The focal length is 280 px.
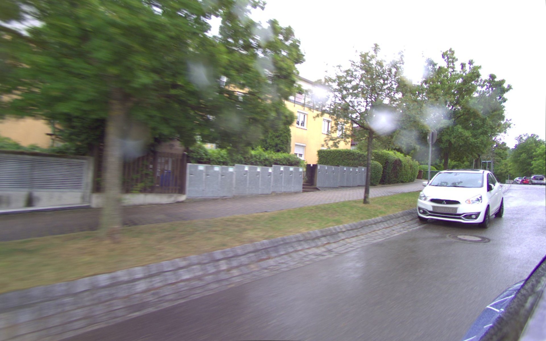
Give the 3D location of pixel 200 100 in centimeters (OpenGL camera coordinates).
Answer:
(-113, 106, -465)

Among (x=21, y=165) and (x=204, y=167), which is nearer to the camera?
(x=21, y=165)

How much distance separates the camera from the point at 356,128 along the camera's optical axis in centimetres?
979

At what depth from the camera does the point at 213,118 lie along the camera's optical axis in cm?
490

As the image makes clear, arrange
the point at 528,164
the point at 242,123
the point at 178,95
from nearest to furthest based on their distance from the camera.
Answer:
1. the point at 178,95
2. the point at 242,123
3. the point at 528,164

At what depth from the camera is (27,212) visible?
739 centimetres

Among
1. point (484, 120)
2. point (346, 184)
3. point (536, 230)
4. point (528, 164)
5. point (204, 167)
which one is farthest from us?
point (528, 164)

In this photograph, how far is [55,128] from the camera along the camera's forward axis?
7959 mm

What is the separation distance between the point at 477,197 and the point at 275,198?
6583 millimetres

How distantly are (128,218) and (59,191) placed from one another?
248cm

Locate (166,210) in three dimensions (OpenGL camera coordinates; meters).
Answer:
(-3.03, -1.23, -8.31)

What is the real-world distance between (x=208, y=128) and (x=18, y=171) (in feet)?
18.6

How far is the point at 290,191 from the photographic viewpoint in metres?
13.6

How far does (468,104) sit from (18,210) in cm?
1635

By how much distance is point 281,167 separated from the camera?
13163mm

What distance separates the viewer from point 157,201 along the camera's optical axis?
9519mm

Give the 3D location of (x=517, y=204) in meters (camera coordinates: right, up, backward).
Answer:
(10.21, -1.47, -11.62)

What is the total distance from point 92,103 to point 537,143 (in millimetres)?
74332

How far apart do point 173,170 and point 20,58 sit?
23.5ft

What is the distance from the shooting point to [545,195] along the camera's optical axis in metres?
15.4

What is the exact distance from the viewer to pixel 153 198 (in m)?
9.45

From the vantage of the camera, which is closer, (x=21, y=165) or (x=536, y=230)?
(x=536, y=230)
